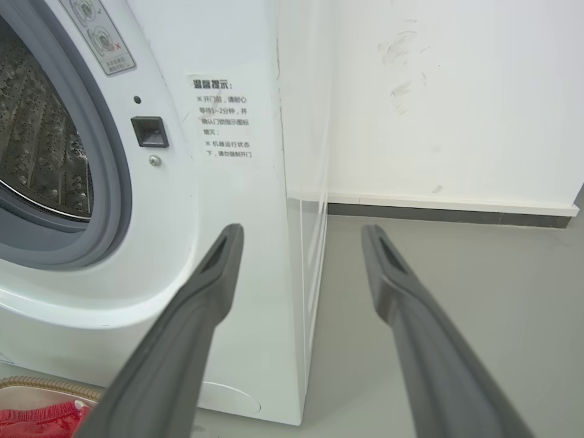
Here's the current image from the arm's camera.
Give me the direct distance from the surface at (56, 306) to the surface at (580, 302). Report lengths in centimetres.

approx. 98.3 cm

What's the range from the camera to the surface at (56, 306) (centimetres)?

approx. 39.8 cm

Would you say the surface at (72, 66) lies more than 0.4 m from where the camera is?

nope

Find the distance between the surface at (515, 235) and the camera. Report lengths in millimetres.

approx. 820 mm

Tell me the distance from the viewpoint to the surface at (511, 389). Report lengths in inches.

approx. 19.7 in

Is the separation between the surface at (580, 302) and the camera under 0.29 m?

nope

